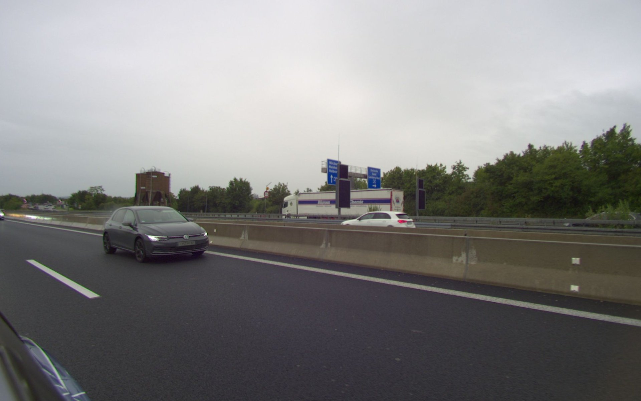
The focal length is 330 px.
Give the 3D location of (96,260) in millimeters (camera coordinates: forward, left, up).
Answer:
(9359, 6144, -1660)

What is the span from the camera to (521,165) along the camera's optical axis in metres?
49.2

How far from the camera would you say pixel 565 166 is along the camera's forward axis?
143ft

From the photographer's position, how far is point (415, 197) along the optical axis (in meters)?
34.9

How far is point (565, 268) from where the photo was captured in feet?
17.4

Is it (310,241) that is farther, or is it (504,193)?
(504,193)

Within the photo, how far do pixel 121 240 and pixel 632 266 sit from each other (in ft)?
36.6

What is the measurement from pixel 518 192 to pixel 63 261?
53.9 metres

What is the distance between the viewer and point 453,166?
2455 inches

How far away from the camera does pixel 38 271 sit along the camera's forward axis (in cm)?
773

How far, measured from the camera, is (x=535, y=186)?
151ft

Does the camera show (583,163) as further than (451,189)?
No

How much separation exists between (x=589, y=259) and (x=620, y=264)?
1.20 feet

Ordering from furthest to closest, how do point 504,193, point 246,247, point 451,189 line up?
point 451,189
point 504,193
point 246,247

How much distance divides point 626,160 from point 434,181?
90.3ft

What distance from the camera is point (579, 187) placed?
42407mm

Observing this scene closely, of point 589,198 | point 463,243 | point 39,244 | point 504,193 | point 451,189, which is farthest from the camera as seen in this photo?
point 451,189

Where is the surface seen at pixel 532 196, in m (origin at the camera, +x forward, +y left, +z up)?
(45.86, -29.90, 0.43)

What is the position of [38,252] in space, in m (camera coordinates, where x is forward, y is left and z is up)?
(11.34, 9.44, -1.75)

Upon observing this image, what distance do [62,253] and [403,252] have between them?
34.6 ft

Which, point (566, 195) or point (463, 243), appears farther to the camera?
point (566, 195)

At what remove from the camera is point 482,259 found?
6.12 metres

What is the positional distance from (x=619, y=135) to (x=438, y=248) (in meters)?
54.4
